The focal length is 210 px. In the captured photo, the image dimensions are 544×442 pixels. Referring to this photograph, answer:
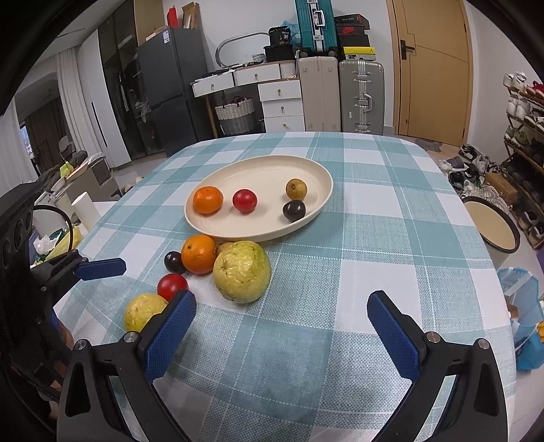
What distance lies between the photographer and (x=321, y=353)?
14.1 centimetres

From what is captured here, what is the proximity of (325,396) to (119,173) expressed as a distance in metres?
3.585

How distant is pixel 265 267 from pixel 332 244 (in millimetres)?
90

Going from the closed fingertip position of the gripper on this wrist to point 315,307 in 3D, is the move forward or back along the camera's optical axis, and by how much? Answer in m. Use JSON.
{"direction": "forward", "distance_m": 0.043}

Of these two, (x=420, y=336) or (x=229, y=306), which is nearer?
(x=420, y=336)

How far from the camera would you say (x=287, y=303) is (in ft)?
0.587

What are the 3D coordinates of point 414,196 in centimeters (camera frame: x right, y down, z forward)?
(20.5, -5.9, 27.3)

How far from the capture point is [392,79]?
6.321 feet

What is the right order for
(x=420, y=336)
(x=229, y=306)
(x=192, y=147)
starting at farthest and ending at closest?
(x=192, y=147), (x=229, y=306), (x=420, y=336)

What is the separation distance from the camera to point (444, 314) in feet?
0.457

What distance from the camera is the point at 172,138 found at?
200.9 centimetres

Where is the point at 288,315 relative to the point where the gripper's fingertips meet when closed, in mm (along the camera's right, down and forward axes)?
(5, 32, 41)

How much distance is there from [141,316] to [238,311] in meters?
0.086

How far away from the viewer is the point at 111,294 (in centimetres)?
20.2

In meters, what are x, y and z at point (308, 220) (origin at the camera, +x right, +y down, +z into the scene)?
(0.029, -0.016, 0.224)

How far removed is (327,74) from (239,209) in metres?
2.114

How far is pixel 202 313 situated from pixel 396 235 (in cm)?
22.8

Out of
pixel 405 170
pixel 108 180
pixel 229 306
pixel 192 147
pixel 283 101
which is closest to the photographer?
pixel 229 306

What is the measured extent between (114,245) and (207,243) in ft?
0.751

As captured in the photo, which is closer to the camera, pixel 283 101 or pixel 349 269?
pixel 349 269

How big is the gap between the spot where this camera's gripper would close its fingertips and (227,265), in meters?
0.053

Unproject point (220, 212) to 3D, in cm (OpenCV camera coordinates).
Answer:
(-8.9, -3.2, 28.9)

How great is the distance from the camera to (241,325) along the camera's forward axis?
167mm

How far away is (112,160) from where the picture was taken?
7.811 feet

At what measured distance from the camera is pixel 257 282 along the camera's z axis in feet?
0.522

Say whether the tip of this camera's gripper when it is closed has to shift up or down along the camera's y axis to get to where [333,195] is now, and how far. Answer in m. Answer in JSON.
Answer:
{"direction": "up", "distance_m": 0.093}
